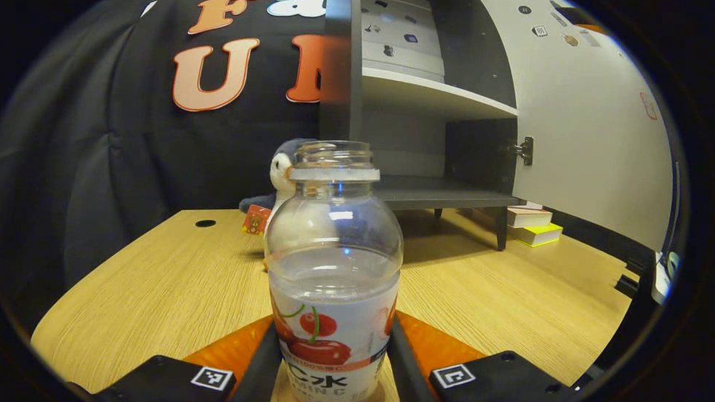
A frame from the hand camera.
Q1. Depth comparison between the surface at [502, 100] and the surface at [400, 352]: which is farther? Return JSON.
A1. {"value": "surface at [502, 100]"}

Q2. what is distance of the surface at [328, 329] to the camera
Use cm. A rough figure will do. Return JSON.
A2. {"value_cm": 9}

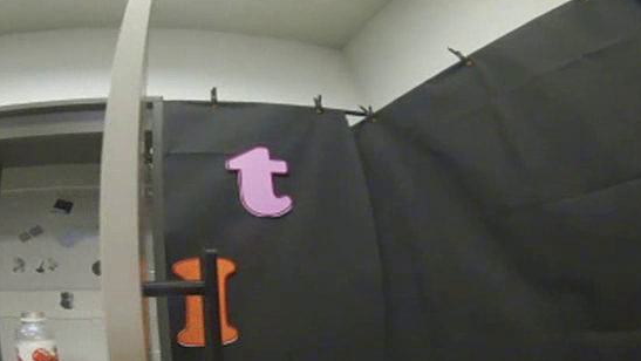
Q3. Depth comparison between the surface at [268, 321] and the surface at [94, 117]: which is farther? Return JSON.
A3. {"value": "surface at [268, 321]"}

Q4. what is distance of the surface at [399, 297] to the camera
Use cm. A rough figure will do. Return JSON.
A4. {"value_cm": 116}

